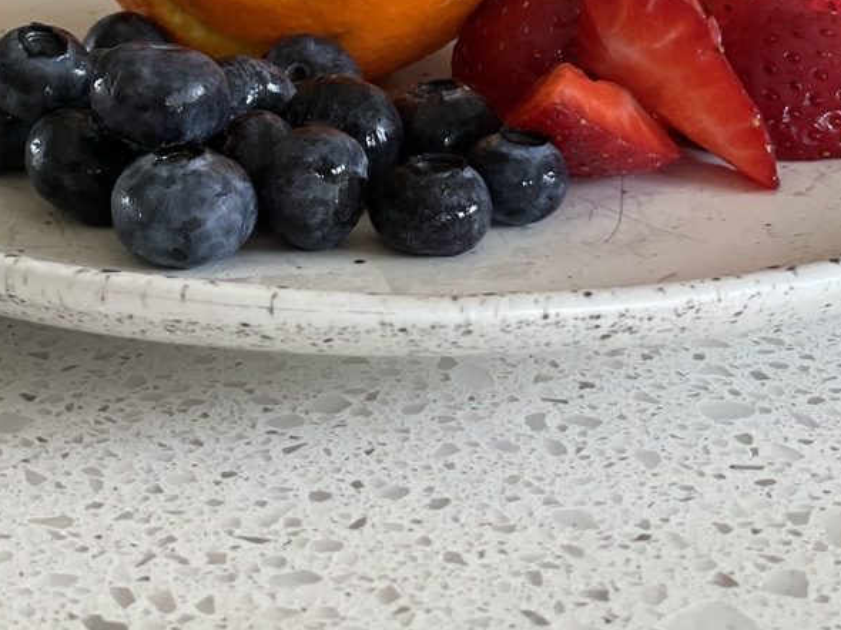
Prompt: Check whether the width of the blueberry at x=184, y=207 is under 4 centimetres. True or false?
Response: true

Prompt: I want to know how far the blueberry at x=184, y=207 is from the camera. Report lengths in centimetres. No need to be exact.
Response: Approximately 37 centimetres.

